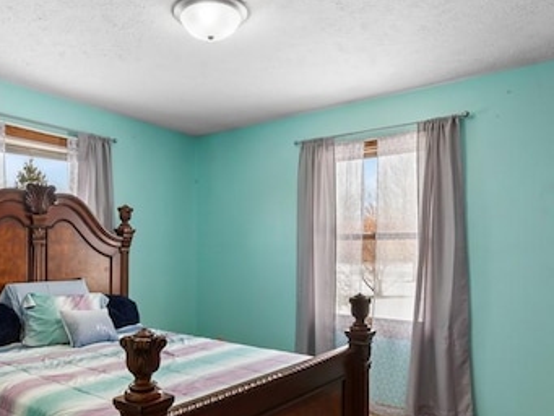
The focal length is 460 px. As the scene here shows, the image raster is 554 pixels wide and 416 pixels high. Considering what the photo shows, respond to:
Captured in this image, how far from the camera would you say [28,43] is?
2.71 m

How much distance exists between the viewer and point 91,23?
2531 millimetres

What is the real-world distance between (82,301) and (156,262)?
1.38 m

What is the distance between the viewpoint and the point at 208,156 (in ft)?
16.3

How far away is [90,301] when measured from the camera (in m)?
3.16

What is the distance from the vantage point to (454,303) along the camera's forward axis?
3.44 meters

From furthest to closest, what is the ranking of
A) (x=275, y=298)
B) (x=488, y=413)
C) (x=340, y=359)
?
(x=275, y=298)
(x=488, y=413)
(x=340, y=359)

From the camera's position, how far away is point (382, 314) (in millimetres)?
3767

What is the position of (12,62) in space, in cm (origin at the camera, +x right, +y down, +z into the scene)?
(-177, -96, 298)

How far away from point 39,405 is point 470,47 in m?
3.09

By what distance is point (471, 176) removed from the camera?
355cm

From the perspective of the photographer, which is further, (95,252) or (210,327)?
(210,327)

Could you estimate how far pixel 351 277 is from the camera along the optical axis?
3.94 meters

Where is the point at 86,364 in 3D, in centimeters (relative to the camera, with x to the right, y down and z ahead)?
(-104, 86, 235)

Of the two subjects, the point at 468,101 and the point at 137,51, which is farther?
the point at 468,101

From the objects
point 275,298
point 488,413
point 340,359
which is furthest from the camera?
point 275,298

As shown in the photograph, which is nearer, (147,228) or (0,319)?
(0,319)

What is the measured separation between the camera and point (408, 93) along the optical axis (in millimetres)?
3843

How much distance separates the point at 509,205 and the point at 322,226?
138 centimetres

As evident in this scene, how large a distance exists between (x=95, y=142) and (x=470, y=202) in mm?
3018

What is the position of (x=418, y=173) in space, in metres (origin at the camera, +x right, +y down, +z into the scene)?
(1.05, -0.24, 3.71)

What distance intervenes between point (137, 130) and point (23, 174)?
4.27 ft

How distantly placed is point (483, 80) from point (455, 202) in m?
0.87
